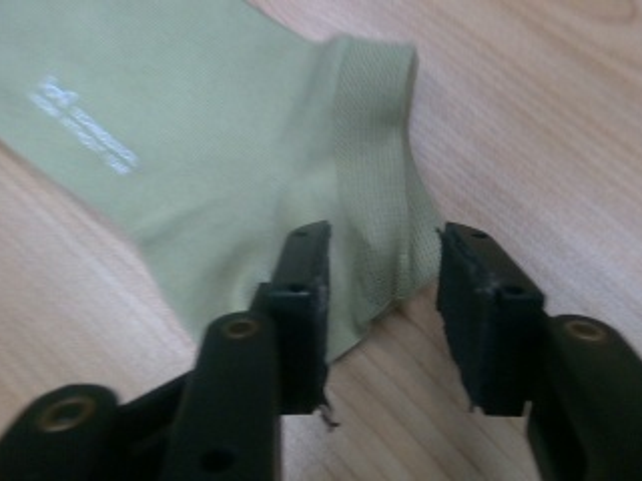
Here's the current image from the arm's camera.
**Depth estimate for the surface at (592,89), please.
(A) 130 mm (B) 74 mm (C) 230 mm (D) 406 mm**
A

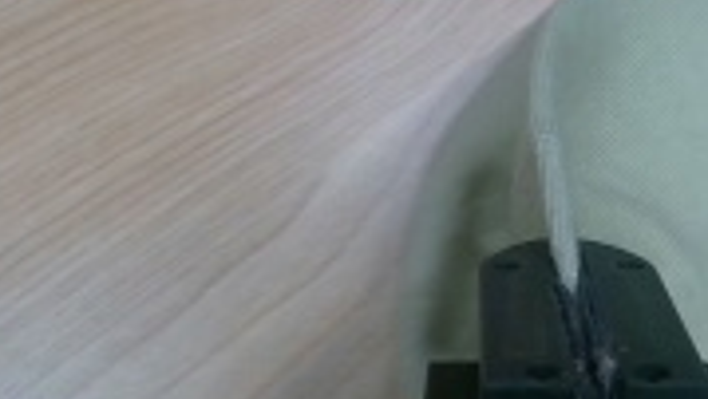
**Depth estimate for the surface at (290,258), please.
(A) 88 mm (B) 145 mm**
B

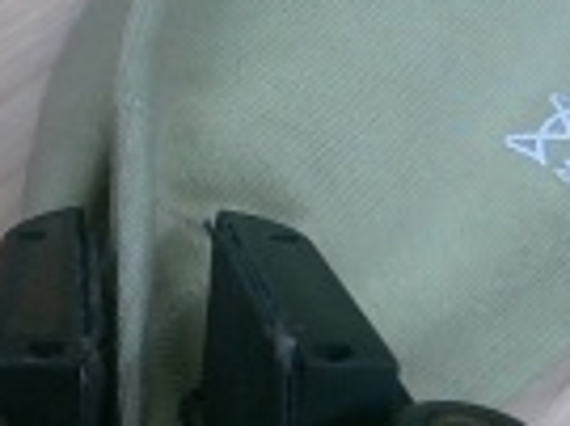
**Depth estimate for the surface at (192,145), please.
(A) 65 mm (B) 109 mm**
B

